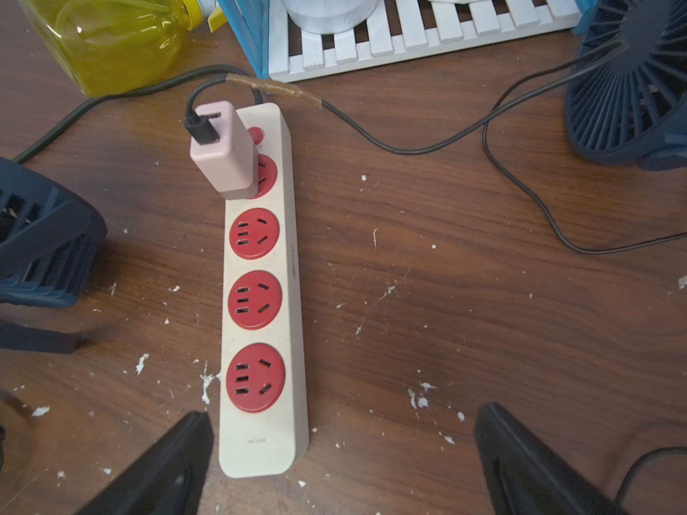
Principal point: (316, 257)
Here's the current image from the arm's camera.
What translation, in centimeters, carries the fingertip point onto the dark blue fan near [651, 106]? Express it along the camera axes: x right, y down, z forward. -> (16.9, -12.8, 5.9)
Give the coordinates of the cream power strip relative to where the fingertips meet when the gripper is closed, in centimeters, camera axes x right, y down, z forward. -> (-3.9, 3.4, 6.3)
